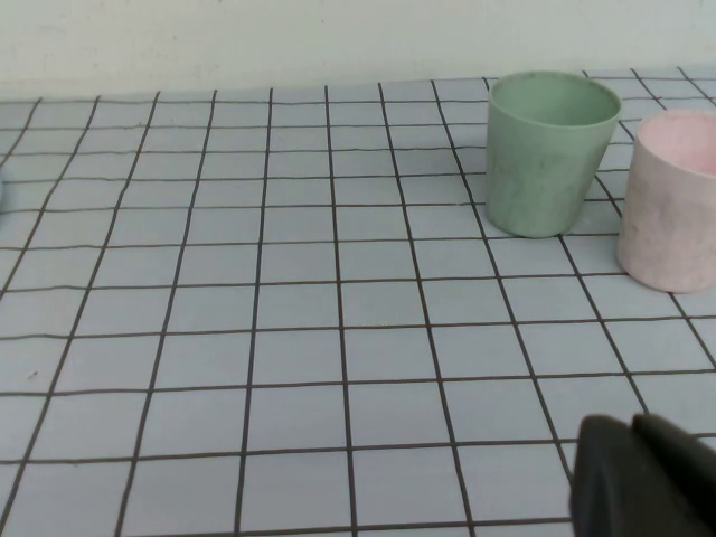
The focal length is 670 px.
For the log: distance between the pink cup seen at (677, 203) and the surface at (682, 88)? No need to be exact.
Approx. 273 mm.
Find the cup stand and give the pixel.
Not in view.
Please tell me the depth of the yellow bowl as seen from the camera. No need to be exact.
No yellow bowl in this image.
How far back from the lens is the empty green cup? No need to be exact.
Approx. 358 mm.
